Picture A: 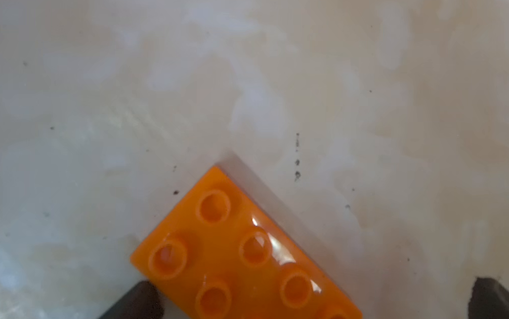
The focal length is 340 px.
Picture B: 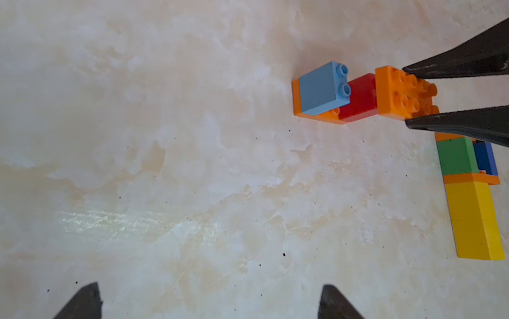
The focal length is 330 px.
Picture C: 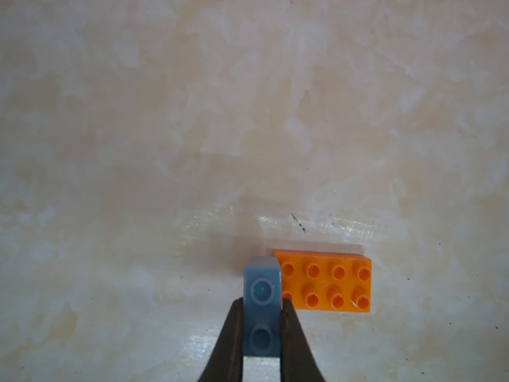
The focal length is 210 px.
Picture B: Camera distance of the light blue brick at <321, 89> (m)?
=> 0.276 m
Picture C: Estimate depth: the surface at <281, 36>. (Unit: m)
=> 0.151 m
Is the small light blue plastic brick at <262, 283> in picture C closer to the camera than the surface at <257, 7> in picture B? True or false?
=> True
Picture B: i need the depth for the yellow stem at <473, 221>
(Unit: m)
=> 0.408 m
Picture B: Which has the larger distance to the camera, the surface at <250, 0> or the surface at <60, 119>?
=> The surface at <250, 0>
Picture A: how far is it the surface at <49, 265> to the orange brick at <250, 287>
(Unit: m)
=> 0.057 m
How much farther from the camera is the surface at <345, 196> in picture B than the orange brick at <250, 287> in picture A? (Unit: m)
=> 0.226 m
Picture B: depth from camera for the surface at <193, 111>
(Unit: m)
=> 0.239 m
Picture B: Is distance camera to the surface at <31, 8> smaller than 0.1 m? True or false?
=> False
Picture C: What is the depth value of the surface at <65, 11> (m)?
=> 0.146 m
